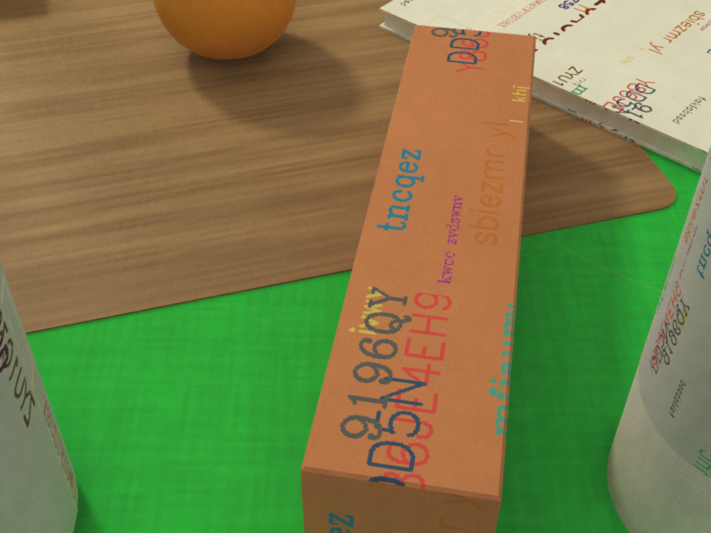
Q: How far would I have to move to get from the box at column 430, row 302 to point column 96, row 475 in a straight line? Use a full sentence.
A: The 3D distance between the box at column 430, row 302 and point column 96, row 475 comes to 10.1 cm.
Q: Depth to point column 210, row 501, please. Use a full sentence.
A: In camera coordinates, point column 210, row 501 has a depth of 25.0 cm.
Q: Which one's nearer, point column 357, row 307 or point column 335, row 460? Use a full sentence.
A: In the depth comparison of point column 357, row 307 and point column 335, row 460, the closer one is point column 335, row 460.
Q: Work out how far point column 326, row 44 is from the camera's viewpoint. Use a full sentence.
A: The depth of point column 326, row 44 is 41.3 cm.
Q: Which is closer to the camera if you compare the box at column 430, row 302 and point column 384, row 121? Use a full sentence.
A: Of the two, the box at column 430, row 302 and point column 384, row 121, the one nearest the camera is the box at column 430, row 302.
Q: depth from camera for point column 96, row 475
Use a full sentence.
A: The scene depth at point column 96, row 475 is 25.5 cm.
